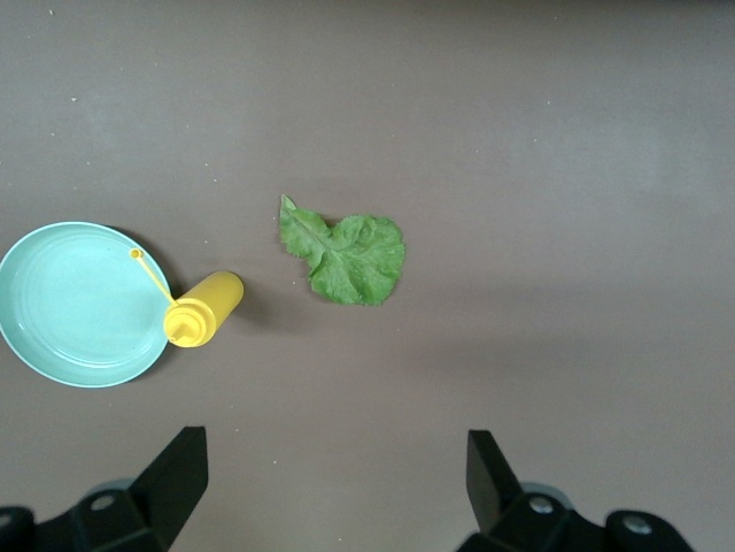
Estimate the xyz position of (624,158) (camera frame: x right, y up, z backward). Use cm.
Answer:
(31.5, 14.9, -54.6)

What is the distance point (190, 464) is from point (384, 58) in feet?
1.59

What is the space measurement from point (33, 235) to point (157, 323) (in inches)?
6.43

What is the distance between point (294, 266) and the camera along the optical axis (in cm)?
54.4

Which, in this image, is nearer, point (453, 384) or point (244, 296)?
point (244, 296)

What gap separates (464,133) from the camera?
0.53 meters

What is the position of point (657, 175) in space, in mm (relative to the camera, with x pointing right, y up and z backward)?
(361, 129, -554)

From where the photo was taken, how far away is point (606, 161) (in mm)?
546

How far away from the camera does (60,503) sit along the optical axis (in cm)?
58.3

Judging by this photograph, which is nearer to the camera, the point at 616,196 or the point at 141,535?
the point at 141,535

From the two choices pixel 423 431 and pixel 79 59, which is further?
pixel 423 431

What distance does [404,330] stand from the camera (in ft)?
1.87

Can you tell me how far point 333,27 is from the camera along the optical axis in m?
0.49

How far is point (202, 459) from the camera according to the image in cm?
14.7

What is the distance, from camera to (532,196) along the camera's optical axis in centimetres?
54.8

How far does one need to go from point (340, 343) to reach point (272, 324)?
3.47 inches

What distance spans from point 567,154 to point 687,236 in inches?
7.82

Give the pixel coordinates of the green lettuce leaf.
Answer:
[345,258]

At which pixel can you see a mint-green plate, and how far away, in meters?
[69,305], 0.528 meters

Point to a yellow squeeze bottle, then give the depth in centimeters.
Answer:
(206, 307), 40.6 centimeters
